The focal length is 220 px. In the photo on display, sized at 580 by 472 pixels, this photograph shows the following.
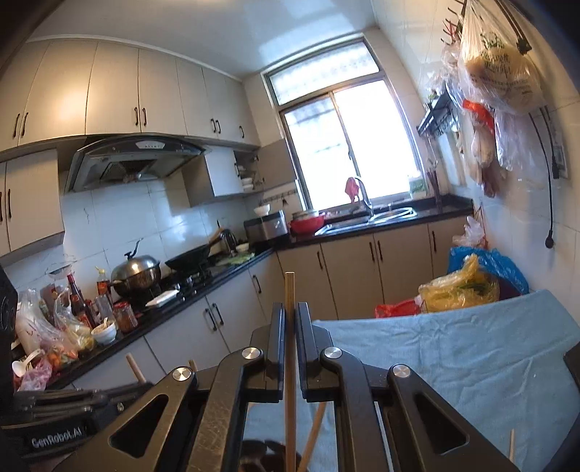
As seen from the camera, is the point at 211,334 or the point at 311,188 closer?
the point at 211,334

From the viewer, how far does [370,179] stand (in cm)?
182.8

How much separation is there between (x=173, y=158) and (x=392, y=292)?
167.3 cm

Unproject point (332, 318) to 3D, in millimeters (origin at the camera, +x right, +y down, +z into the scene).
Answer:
(363, 537, 1658)

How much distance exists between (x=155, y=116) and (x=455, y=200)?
2.079 m

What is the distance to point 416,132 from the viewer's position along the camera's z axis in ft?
4.695

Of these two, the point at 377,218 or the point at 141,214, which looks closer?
the point at 141,214

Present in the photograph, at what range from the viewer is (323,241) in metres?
1.500

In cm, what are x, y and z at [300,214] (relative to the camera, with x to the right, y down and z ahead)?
(11.8, -29.3, 183.7)

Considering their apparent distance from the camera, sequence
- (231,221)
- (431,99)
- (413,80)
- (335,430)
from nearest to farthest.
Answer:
(335,430), (431,99), (413,80), (231,221)

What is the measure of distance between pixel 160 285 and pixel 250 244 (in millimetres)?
793

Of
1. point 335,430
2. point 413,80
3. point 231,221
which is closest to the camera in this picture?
point 335,430

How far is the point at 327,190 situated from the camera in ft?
6.787

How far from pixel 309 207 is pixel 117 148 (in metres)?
1.750

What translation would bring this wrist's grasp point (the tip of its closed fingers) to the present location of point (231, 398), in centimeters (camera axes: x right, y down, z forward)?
(-1.8, 0.8, -7.4)

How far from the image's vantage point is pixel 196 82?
131.0 cm

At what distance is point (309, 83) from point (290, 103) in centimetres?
30.5

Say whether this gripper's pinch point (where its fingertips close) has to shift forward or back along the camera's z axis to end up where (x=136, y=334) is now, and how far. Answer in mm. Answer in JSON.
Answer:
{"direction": "forward", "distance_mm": 542}

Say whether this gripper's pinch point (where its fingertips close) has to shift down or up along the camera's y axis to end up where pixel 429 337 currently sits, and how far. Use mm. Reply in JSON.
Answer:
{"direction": "down", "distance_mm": 146}

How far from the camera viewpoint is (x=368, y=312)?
1.507 m

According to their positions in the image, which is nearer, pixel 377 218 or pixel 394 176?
pixel 377 218

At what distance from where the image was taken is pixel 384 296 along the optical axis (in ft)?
4.649

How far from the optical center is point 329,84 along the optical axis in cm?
171.3

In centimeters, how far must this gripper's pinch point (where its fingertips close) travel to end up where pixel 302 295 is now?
161.6

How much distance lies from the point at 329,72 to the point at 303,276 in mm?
1992

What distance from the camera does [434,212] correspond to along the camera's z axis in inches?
46.47

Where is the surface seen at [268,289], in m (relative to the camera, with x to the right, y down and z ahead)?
(-0.123, 0.273, 1.526)
